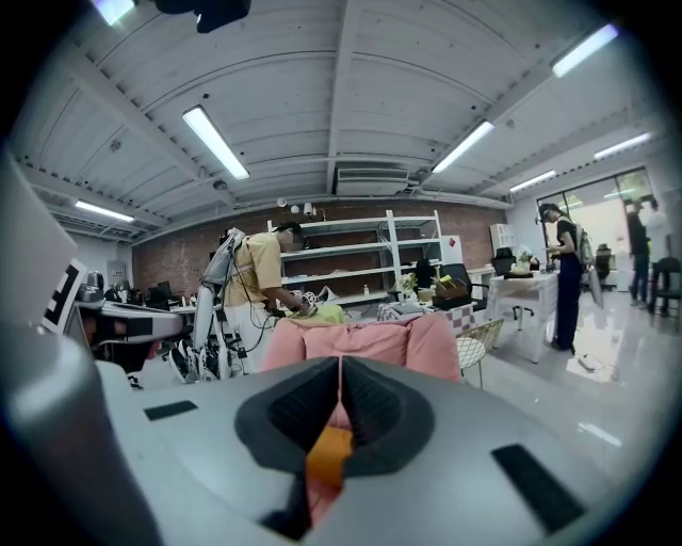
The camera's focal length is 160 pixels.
[request] Tell me the distance from the viewpoint to the surface at (217, 262). Say it as you would aloud.
[reply] Eighty-one centimetres.
[request] Tell me the distance from the viewpoint to the surface at (355, 162). Say it as you would aloud.
[reply] Two hundred thirty centimetres.
[request] Tell me the distance from the viewpoint to the surface at (333, 157). Say it as you would aloud.
[reply] One hundred ninety-four centimetres.
[request] Tell me the distance from the viewpoint to the surface at (448, 302). Say it as you would aloud.
[reply] One hundred eight centimetres.
[request] Tell me the distance from the viewpoint to the surface at (212, 208). Say it as you would aloud.
[reply] Two hundred sixty-four centimetres.
[request] Tell me the distance from the viewpoint to the surface at (353, 287). Say it as you would aloud.
[reply] Two hundred ninety-seven centimetres.
